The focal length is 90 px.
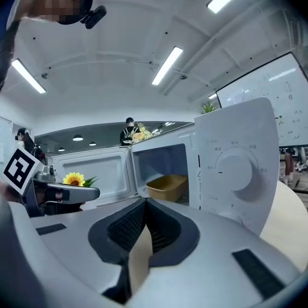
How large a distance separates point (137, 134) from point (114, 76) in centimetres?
319.0

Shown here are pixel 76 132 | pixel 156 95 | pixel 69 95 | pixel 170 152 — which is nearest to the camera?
pixel 170 152

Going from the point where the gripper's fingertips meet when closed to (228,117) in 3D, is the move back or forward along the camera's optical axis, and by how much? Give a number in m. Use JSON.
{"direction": "back", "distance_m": 0.023}

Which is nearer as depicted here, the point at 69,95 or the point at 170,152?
the point at 170,152

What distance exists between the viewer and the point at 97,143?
10.769ft

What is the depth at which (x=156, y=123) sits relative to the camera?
373.5cm

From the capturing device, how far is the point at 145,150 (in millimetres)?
310

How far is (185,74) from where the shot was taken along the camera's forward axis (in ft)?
7.146

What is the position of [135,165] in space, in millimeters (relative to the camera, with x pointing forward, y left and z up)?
(407, 86, -54)

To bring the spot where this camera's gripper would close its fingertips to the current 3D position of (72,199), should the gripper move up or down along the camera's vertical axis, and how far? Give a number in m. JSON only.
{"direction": "down", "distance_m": 0.027}

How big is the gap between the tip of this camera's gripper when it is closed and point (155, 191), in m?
0.165

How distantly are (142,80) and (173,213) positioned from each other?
3.685m

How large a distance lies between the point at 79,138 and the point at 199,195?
4.150 meters

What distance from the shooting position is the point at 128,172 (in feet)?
1.310

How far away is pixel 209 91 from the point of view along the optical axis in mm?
3452

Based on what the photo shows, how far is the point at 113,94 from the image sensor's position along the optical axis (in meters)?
2.599

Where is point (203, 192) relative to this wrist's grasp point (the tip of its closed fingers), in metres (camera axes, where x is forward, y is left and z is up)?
(0.016, -0.089, -0.004)

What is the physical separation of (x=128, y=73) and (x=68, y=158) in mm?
3263

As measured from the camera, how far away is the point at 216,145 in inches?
3.92

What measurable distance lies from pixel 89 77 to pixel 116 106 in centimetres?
135.8

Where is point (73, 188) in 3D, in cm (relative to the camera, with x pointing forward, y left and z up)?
(11.8, 13.9, -6.1)

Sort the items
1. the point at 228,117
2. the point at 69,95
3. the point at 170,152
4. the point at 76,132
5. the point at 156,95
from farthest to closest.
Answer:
the point at 156,95 > the point at 76,132 > the point at 69,95 > the point at 170,152 > the point at 228,117

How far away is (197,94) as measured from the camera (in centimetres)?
379.0

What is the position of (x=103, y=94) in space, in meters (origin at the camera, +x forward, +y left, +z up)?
(2.463, 1.650, 2.000)

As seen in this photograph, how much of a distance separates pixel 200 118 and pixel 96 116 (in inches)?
130.42

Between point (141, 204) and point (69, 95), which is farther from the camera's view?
point (69, 95)

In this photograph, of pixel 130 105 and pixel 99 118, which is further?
pixel 130 105
